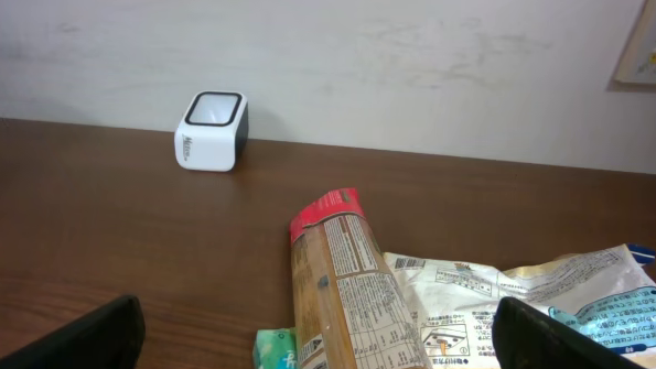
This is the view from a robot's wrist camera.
Query: What depth would a depth sensor at the camera report for the point at (509, 319) in cm? A rough figure will do. Tell me briefly.
Result: About 9 cm.
Query: The point at (493, 91) is how far from the camera in cm? A rough figure will do. Tell me briefly.
Result: Roughly 58 cm from the viewpoint.
Query: If I'm looking through this camera, how far away is the point at (412, 293) in cm? A rough figure will do. Answer in a sentence.
Result: The depth is 27 cm.
Query: Roughly how much farther back than the point at (649, 238) is the point at (219, 40) in cm? A rough figure will do. Tell me briefly.
Result: 14 cm.
Query: Is the point at (425, 50) farther from the camera than the point at (71, 359)? (yes/no)
Result: Yes.
Query: Calculate the distance from the point at (219, 40) to the point at (509, 319). (in cm) A rough figure will do. Tell me briefly.
Result: 61 cm
